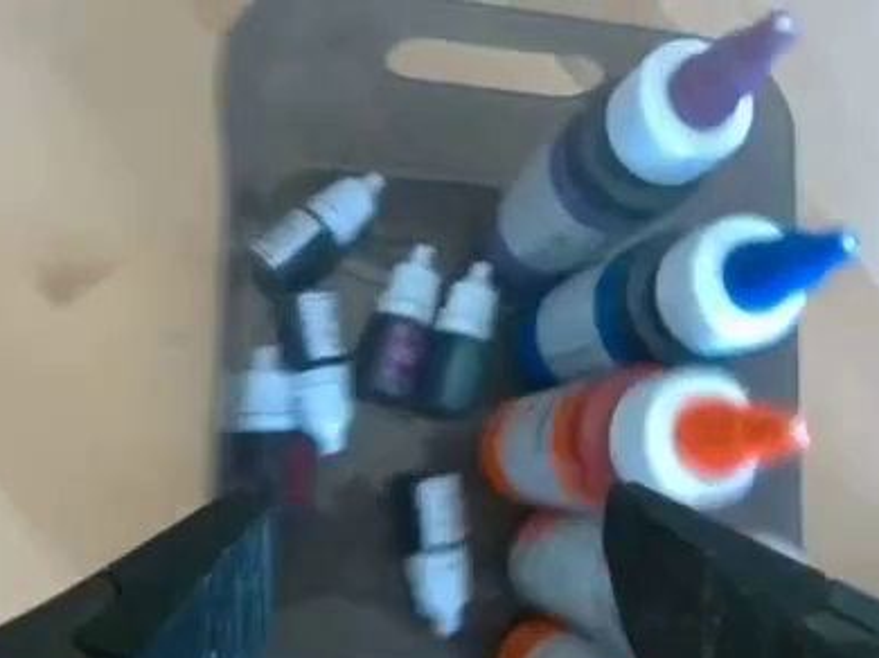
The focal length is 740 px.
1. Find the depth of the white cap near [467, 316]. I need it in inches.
9.1 in
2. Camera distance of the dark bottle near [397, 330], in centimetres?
22.8 cm
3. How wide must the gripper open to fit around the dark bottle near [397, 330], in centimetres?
1.8 cm
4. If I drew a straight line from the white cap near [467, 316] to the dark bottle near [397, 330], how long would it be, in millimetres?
22 mm
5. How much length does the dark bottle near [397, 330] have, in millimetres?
51 mm
